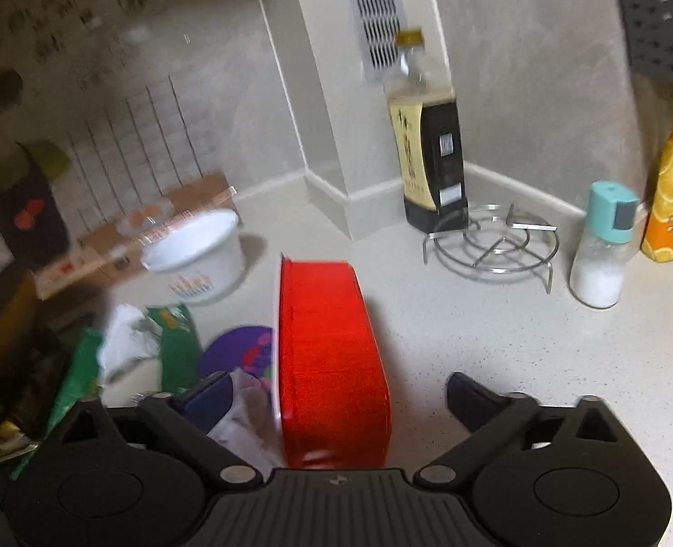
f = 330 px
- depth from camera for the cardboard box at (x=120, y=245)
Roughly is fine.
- 55 cm
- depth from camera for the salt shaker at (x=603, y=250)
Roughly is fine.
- 24 cm
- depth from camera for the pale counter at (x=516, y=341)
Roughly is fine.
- 27 cm
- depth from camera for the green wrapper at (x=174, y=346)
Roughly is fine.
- 34 cm
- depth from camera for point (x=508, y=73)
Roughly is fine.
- 32 cm
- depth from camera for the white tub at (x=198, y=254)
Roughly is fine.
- 39 cm
